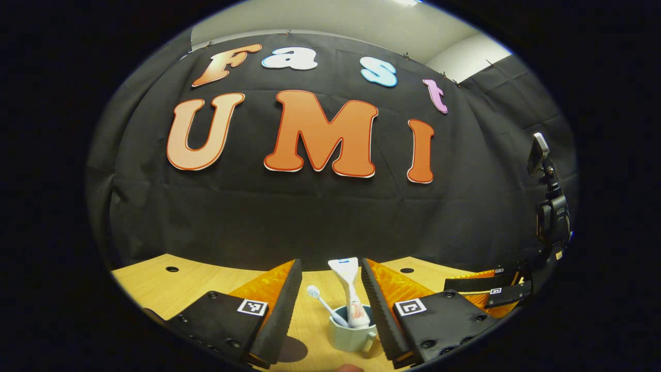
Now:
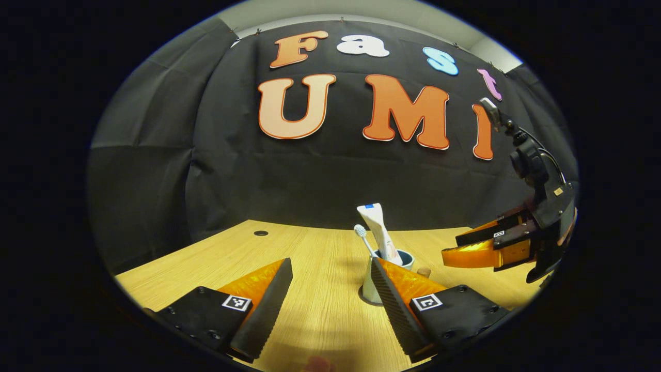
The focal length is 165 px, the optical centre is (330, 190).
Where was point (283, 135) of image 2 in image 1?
[184, 165]
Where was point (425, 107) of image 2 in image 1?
[345, 127]
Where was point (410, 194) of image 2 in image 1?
[327, 232]
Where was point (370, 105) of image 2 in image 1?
[276, 127]
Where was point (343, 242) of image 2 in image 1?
hidden
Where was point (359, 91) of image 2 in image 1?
[268, 111]
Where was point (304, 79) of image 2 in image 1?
[214, 100]
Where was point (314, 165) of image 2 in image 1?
[212, 200]
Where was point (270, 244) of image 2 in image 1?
[177, 281]
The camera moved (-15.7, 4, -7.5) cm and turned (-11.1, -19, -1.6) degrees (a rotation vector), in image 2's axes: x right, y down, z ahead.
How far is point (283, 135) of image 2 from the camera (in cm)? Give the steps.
Match in image 1: (184, 165)
Lens distortion: too large to triangulate
Depth ≈ 56.6 cm
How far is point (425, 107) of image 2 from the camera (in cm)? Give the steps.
Match in image 1: (345, 127)
Lens distortion: too large to triangulate
Depth ≈ 50.6 cm
